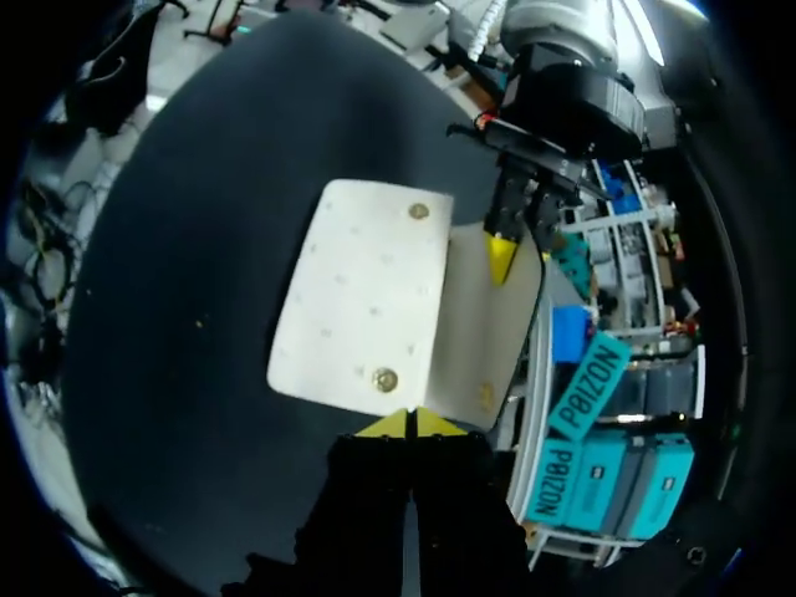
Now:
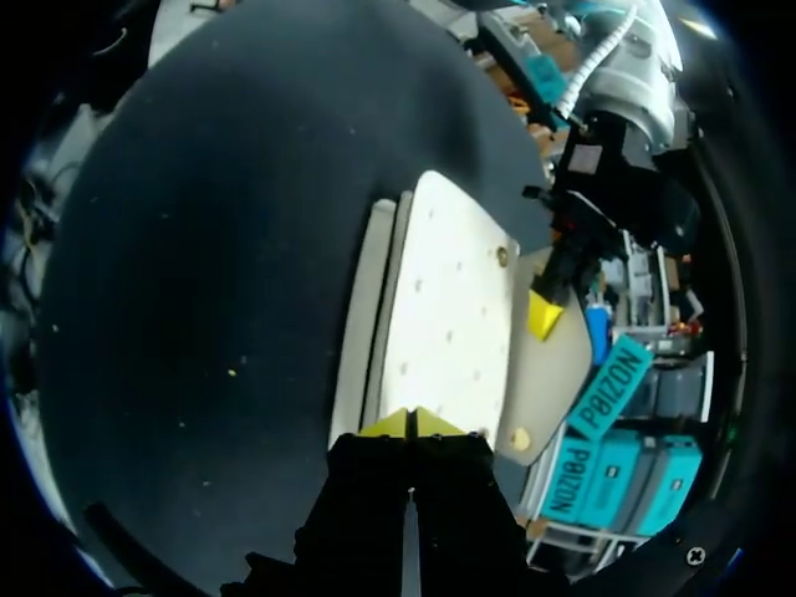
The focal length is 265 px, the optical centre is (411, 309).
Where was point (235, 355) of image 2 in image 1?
[199, 309]
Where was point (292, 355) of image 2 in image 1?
[235, 313]
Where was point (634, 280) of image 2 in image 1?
[628, 282]
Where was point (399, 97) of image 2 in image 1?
[335, 124]
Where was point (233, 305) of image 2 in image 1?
[200, 277]
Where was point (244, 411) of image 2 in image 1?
[200, 348]
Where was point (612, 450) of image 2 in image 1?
[596, 450]
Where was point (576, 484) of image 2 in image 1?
[560, 486]
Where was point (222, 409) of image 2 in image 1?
[186, 345]
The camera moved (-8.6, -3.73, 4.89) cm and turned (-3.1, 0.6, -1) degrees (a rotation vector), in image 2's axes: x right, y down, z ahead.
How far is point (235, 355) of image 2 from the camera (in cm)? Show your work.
Match in image 1: (199, 309)
Lens distortion: too large to triangulate
Estimated depth ~ 12.0 cm
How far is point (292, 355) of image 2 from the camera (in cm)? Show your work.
Match in image 1: (235, 313)
Lens distortion: too large to triangulate
Estimated depth ~ 14.5 cm
